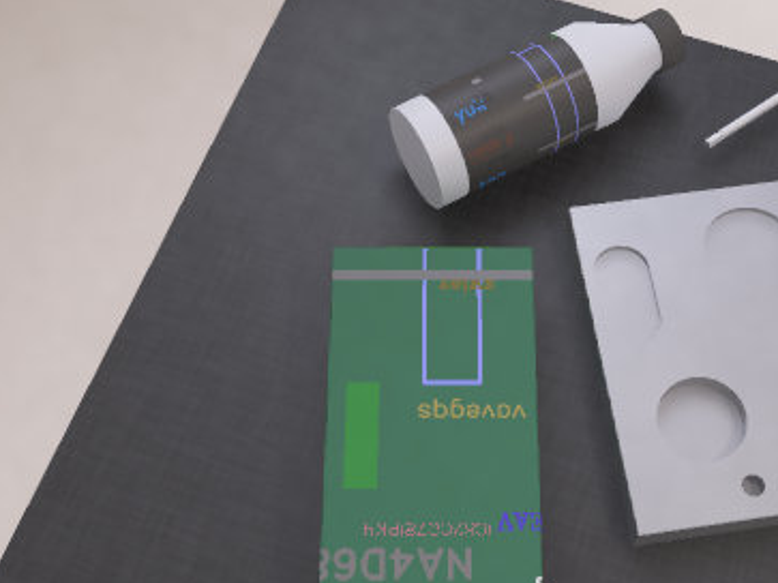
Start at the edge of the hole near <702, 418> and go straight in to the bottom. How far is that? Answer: ~1 cm.
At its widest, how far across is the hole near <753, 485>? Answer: ~1 cm.
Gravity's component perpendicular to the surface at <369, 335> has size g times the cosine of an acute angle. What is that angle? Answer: ~0°.
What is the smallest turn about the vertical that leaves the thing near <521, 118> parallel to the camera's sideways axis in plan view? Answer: ~29°.
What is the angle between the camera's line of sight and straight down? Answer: ~27°.
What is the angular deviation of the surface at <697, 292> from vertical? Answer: ~90°.
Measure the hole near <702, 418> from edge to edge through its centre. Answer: ~4 cm.
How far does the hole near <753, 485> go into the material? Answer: ~1 cm.
